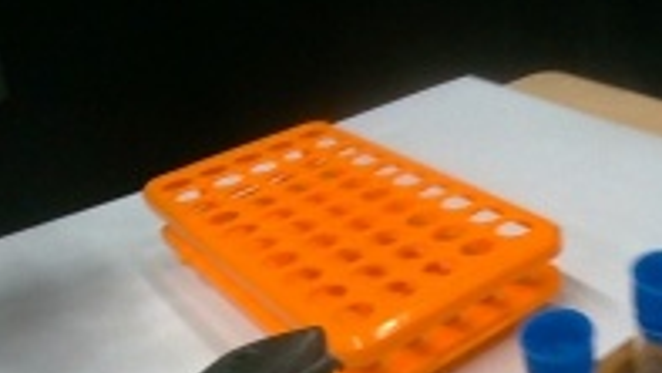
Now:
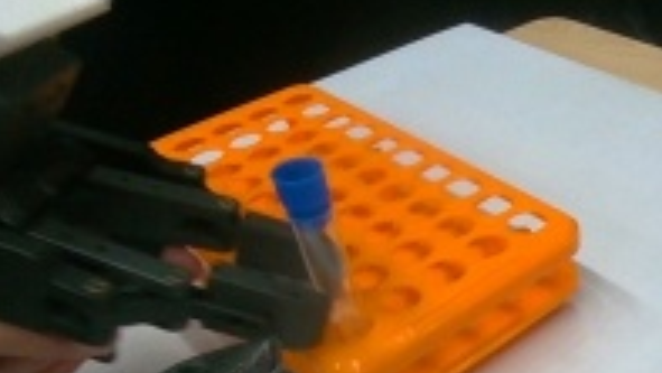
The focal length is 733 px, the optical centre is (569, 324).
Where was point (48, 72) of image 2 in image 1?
moved
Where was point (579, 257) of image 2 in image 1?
[561, 263]
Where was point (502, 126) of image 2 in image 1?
[497, 160]
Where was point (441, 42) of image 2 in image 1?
[446, 91]
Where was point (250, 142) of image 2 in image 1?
[267, 169]
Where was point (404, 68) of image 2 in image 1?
[409, 114]
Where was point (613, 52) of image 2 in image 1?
[602, 100]
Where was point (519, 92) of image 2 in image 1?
[514, 132]
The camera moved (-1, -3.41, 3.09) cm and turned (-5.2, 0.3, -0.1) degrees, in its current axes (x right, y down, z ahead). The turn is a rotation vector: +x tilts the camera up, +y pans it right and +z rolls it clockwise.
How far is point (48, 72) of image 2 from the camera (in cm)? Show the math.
Same point in image 1: it moved, so can't triangulate
Depth by eye: about 22.9 cm
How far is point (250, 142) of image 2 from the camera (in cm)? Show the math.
Same point in image 1: (267, 169)
Lens distortion: small
With the camera's turn undone = (267, 169) rotated by (5.2, -0.3, 0.1) degrees = (256, 97)
Shift in y = 97 - 142 = -45 px
Pixels from centre = 97 - 324 = -227 px
Depth = (focal length * move down - pixels from centre * move ahead) / shift = (733 * (-3.41) - (-227) * 3.09) / (-45) = (-2499.53 - (-701.43)) / (-45) = -1798.1 / (-45) = 40.0 cm
